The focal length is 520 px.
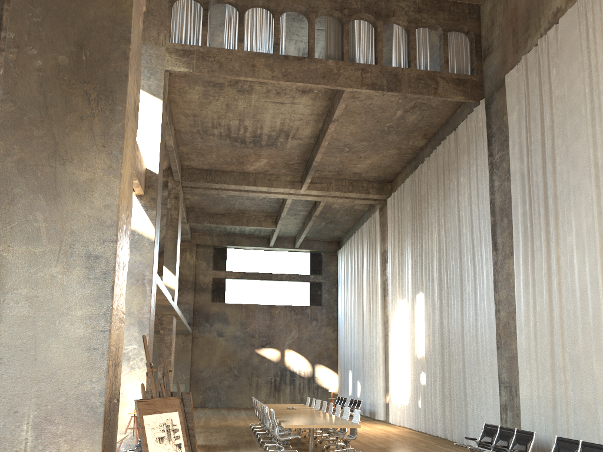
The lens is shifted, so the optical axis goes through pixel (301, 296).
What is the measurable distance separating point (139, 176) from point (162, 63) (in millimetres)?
3250

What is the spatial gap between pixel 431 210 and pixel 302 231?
35.6ft

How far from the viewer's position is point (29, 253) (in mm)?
4465

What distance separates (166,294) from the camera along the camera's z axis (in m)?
14.3

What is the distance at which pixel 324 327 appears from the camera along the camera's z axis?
28.9 meters

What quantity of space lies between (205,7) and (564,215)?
9476 millimetres

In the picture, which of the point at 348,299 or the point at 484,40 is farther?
the point at 348,299

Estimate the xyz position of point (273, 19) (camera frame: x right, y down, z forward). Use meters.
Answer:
(-0.71, -6.99, 13.09)

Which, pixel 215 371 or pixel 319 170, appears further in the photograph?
pixel 215 371

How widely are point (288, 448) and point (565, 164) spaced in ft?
28.4

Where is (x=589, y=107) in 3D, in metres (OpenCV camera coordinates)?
(5.05, -3.31, 9.07)

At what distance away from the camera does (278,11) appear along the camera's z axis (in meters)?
12.8

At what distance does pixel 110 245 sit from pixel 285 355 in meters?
24.1

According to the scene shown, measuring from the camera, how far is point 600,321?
8.70 m

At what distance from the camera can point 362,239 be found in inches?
940

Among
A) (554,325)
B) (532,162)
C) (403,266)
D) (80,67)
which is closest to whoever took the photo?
(80,67)

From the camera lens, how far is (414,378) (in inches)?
662

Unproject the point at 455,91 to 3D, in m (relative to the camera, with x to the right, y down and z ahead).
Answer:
(3.93, -5.22, 13.21)

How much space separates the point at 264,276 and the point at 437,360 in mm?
15205

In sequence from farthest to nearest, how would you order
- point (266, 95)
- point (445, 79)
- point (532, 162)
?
1. point (266, 95)
2. point (445, 79)
3. point (532, 162)

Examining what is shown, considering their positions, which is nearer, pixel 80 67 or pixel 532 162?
pixel 80 67

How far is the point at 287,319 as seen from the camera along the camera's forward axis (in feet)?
94.0

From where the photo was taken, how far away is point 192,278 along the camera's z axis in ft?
91.4
